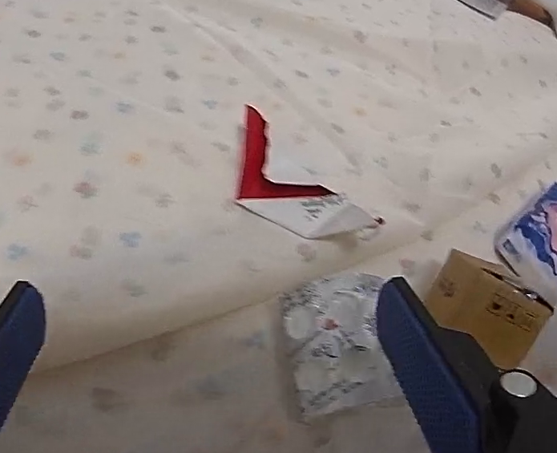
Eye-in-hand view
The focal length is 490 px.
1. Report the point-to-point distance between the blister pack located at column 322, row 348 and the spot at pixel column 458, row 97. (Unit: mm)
About 211 mm
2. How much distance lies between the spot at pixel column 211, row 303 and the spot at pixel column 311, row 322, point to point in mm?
About 35 mm
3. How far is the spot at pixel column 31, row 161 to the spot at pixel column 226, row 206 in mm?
About 82 mm
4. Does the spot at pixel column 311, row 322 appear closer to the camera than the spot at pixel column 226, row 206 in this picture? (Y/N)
Y
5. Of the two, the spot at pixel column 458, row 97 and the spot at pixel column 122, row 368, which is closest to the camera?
The spot at pixel column 122, row 368
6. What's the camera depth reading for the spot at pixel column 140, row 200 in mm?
About 185 mm
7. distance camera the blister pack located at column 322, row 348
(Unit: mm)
About 143 mm
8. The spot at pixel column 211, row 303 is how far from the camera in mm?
About 162 mm
